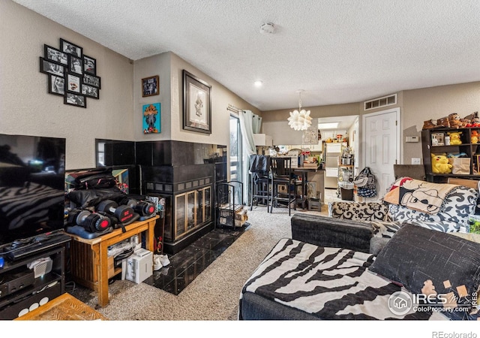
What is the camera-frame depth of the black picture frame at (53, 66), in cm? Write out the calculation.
Edges: (39, 63), (64, 73)
Real size parallel to the image plane: about 24.0 cm
Apparent size = sqrt((64 - 39)^2 + (73 - 63)^2) = 27 px
Focal length: about 210 px
Depth = focal length * real size / apparent size = 210 * 24.0 / 27 = 186.7 cm
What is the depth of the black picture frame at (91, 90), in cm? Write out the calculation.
Edges: (81, 89), (99, 93)
Real size parallel to the image plane: about 19.0 cm
Apparent size = sqrt((99 - 81)^2 + (93 - 89)^2) = 18 px
Depth = focal length * real size / apparent size = 210 * 19.0 / 18 = 221.7 cm
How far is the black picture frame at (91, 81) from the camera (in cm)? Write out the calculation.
Edges: (82, 77), (101, 83)
Real size parallel to the image plane: about 20.1 cm
Apparent size = sqrt((101 - 82)^2 + (83 - 77)^2) = 20 px
Depth = focal length * real size / apparent size = 210 * 20.1 / 20 = 211.1 cm
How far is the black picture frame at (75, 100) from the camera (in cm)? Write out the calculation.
Edges: (63, 98), (86, 102)
Real size parallel to the image plane: about 22.8 cm
Apparent size = sqrt((86 - 63)^2 + (102 - 98)^2) = 23 px
Depth = focal length * real size / apparent size = 210 * 22.8 / 23 = 208.2 cm
